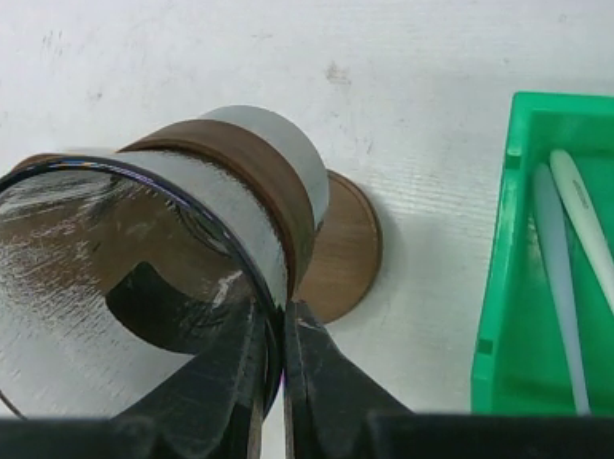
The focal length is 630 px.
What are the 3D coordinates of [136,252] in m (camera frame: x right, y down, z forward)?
(-0.053, 0.007, 0.195)

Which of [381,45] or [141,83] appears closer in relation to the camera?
[381,45]

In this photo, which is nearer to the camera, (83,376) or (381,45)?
(83,376)

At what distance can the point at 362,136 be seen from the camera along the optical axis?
1.350 ft

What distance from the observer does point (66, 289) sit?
176 millimetres

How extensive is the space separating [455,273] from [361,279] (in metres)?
0.058

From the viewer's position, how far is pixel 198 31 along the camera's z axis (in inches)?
18.17

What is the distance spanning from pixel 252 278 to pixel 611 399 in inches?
11.44

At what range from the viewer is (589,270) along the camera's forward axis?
350 millimetres

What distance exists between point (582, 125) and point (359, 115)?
0.482 ft

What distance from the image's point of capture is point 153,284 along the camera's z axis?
7.74 inches

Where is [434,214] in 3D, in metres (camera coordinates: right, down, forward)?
(0.078, -0.009, 0.391)

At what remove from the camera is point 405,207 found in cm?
39.7

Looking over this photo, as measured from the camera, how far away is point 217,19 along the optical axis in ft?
1.499

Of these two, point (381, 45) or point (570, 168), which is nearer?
point (570, 168)

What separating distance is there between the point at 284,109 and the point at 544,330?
0.218m

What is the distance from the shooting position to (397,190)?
0.400 meters

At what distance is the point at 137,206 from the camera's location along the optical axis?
19.2cm

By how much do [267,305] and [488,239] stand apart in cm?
27.4

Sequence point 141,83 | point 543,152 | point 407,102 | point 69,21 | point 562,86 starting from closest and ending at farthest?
1. point 543,152
2. point 562,86
3. point 407,102
4. point 141,83
5. point 69,21

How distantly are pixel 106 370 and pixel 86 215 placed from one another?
44mm

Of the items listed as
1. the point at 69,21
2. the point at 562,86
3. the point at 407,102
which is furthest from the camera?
the point at 69,21

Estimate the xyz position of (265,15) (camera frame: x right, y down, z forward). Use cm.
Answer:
(-2.9, -15.2, 44.4)
